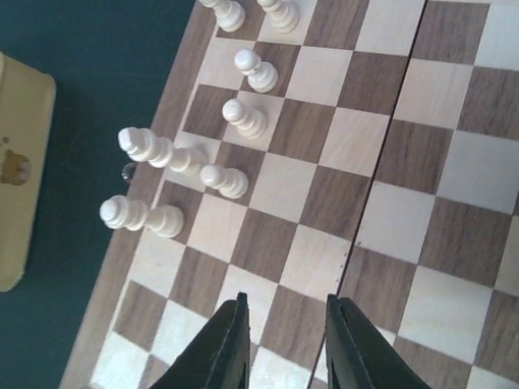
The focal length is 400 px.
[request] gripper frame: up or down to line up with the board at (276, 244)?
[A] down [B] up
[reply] A
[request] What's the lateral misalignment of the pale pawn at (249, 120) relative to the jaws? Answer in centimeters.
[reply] Left by 1.8 cm
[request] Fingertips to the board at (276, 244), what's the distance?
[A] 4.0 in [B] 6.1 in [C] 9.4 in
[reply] A
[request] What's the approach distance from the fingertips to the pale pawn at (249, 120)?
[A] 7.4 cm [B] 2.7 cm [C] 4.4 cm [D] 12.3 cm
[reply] D
